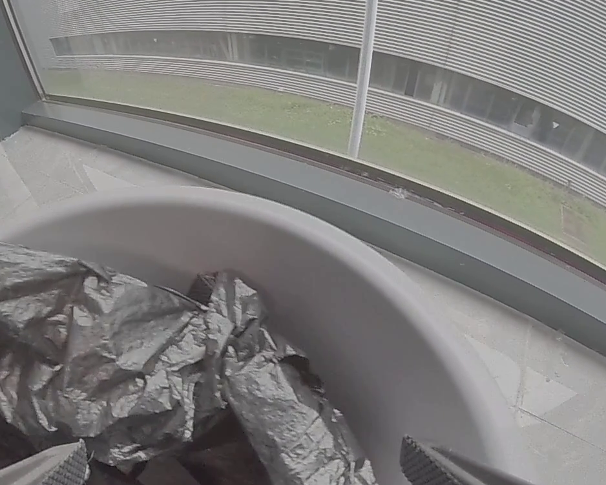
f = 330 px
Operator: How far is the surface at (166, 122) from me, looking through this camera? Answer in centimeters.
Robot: Its depth is about 57.2 cm.
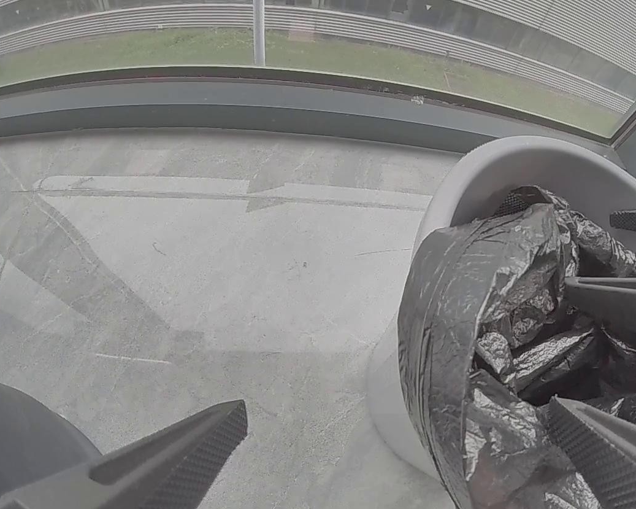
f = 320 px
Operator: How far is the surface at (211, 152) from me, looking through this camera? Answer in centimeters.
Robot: Its depth is about 44.8 cm.
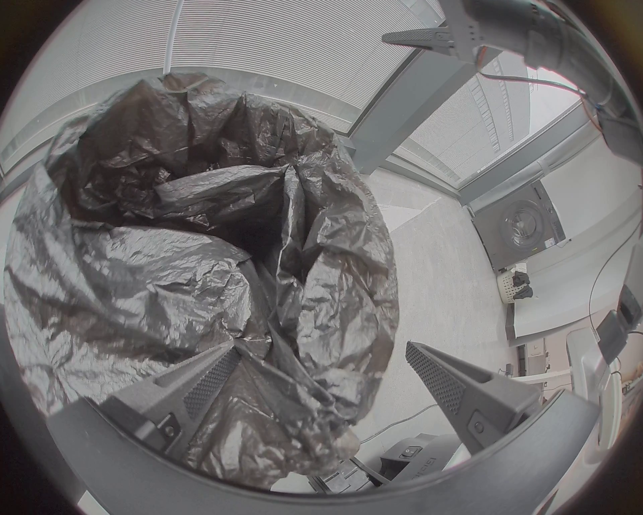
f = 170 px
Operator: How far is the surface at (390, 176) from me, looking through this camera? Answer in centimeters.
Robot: Its depth is about 72.4 cm.
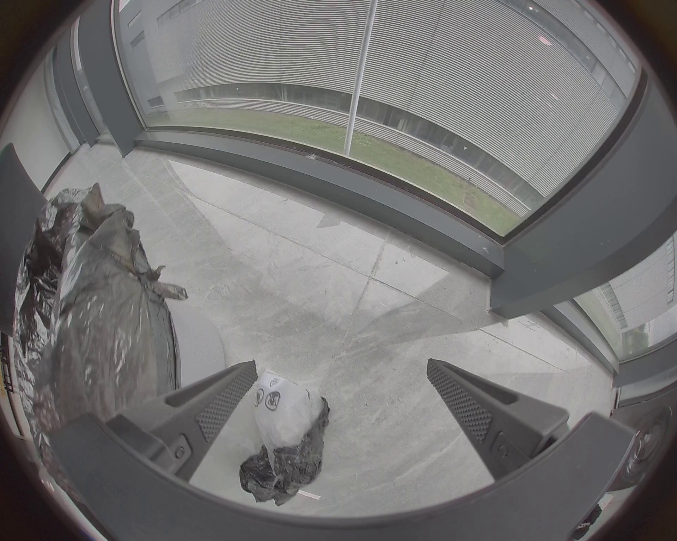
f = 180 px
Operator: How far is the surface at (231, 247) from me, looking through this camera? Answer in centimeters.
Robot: Its depth is about 30.8 cm.
